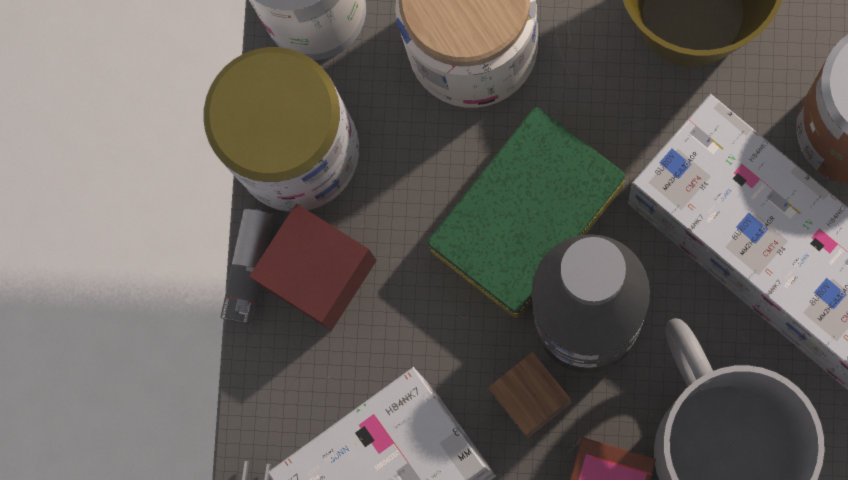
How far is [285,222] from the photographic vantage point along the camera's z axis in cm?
112.4

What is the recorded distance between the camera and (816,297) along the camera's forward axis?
107.5cm

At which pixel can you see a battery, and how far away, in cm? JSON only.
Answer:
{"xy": [245, 264], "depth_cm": 115.3}

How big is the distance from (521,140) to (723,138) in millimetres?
118

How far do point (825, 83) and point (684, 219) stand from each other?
107 millimetres

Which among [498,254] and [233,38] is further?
[233,38]

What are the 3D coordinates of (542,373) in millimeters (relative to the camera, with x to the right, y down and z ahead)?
(65, 74, 1104)

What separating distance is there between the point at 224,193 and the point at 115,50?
19.4cm

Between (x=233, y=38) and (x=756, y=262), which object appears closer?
(x=756, y=262)

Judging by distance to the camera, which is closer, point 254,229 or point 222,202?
point 254,229

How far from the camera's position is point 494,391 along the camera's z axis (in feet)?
3.623

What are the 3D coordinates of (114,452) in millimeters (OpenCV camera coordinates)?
(-316, 217, 2043)

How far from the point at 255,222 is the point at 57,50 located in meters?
1.013

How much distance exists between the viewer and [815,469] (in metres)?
1.020

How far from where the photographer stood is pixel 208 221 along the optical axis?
207.1 centimetres

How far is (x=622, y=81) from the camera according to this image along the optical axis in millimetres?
1172

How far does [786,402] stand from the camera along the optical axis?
1.079 metres

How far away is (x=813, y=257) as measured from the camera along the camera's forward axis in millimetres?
1079

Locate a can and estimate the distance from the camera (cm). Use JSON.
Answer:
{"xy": [281, 128], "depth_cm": 106.9}
